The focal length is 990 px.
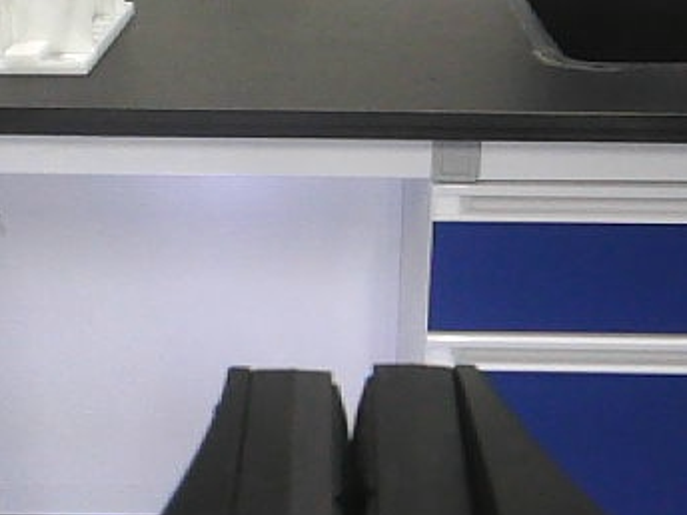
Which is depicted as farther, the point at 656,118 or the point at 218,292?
the point at 218,292

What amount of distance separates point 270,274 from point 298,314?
68 mm

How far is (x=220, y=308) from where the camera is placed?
4.257 ft

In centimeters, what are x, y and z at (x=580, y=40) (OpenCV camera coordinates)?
(30.9, -28.3, 127.2)

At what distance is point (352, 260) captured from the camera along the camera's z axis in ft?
4.146

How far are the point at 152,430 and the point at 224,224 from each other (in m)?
0.330

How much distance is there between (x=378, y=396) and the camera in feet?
0.363

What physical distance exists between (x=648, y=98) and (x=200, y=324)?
2.308 ft

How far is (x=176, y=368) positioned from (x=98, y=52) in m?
0.566

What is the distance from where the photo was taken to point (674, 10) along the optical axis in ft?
4.106

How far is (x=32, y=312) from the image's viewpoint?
4.272 ft

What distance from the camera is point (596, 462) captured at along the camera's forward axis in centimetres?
93.6

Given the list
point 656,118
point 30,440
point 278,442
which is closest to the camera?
point 278,442

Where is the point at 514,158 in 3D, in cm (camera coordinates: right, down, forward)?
(13.9, -8.0, 80.0)

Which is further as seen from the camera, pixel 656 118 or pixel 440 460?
pixel 656 118

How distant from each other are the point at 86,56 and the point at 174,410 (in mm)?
643

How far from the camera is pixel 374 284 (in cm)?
127.9

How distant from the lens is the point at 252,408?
107 millimetres

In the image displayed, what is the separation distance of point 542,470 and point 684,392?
0.857 meters

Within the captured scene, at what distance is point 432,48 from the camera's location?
92.4cm

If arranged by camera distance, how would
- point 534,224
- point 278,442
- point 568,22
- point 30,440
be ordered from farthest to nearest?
1. point 30,440
2. point 568,22
3. point 534,224
4. point 278,442

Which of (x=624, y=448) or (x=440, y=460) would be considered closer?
(x=440, y=460)

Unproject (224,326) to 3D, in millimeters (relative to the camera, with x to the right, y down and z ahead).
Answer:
(-156, 90, 1310)
